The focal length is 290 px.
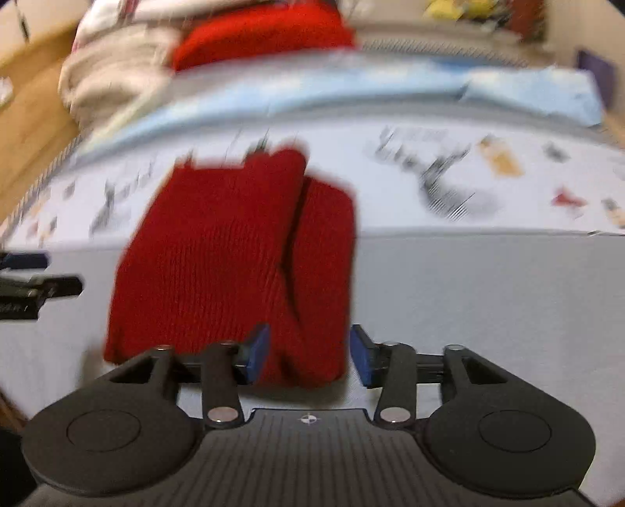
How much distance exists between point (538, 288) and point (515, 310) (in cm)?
5.2

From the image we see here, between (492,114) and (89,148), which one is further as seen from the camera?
(89,148)

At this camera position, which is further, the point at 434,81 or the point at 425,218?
the point at 434,81

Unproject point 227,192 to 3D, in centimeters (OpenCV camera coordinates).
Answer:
(-9.0, -7.5, 30.4)

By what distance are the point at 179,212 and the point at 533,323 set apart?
413 mm

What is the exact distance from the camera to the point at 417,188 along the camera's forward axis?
0.40 meters

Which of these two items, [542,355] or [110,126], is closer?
[542,355]

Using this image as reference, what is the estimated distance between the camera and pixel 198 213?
0.29m

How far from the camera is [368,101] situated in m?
0.62

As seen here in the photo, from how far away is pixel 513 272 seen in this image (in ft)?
0.96

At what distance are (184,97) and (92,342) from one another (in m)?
0.76

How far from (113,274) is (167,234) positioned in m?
0.21

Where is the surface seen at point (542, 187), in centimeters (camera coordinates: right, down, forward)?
(39.9, -13.0, 37.4)

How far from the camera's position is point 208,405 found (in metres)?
0.06

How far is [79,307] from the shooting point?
0.36 meters

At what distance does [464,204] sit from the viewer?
14.60 inches

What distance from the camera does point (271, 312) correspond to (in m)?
0.22

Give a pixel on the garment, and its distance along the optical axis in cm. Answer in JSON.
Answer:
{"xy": [235, 254], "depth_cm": 24.6}
